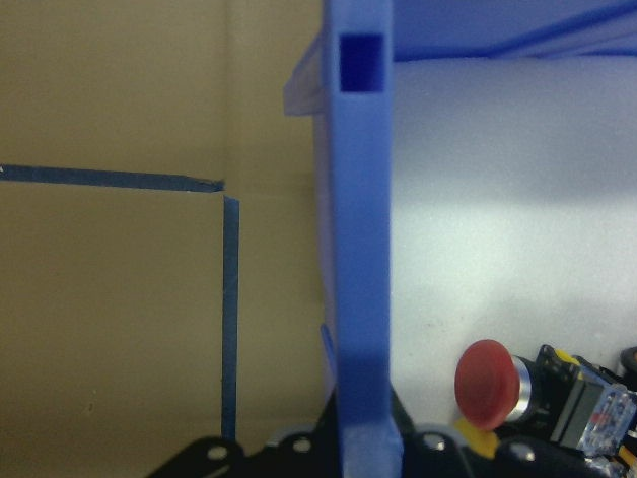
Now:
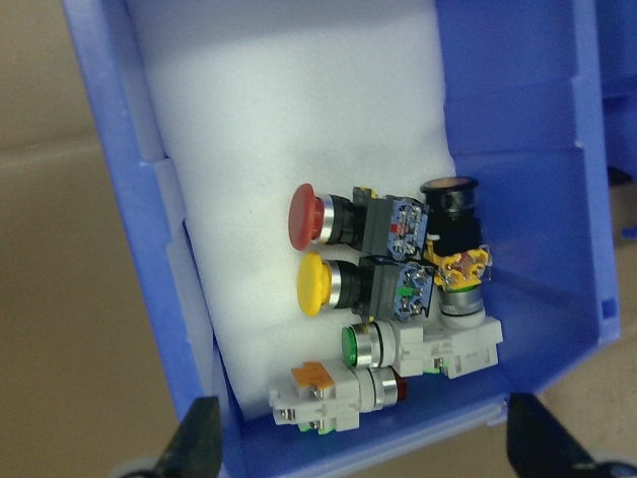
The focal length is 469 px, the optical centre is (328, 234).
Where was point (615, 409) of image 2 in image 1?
out of view
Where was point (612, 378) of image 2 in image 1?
out of view
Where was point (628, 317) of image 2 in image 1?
out of view
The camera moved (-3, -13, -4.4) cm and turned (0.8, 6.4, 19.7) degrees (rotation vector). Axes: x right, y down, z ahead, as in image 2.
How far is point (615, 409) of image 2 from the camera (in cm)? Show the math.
Match in image 1: out of view, so can't triangulate
Estimated depth ~ 41.6 cm
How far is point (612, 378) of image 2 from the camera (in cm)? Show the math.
Match in image 1: out of view, so can't triangulate
Estimated depth ~ 41.1 cm
